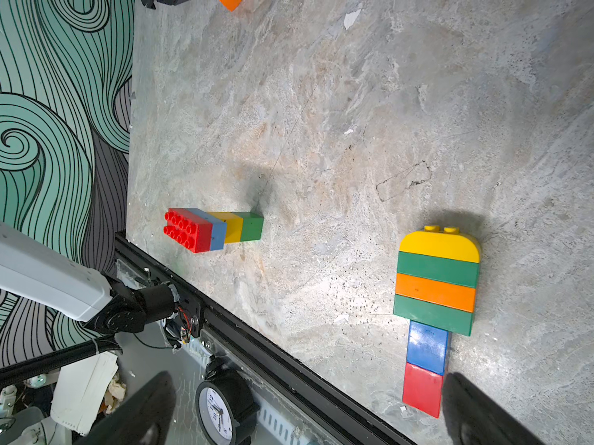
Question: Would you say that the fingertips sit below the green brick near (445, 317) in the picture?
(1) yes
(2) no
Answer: (1)

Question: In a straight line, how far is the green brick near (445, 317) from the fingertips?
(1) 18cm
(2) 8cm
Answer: (1)

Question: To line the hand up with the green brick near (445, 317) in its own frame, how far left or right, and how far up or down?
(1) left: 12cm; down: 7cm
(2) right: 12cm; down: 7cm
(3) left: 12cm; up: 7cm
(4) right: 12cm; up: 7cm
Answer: (2)

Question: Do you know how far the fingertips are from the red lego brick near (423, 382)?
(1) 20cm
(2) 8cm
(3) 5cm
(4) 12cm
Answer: (1)

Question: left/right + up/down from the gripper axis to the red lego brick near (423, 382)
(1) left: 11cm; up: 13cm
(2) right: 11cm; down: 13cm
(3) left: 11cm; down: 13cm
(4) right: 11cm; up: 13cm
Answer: (2)

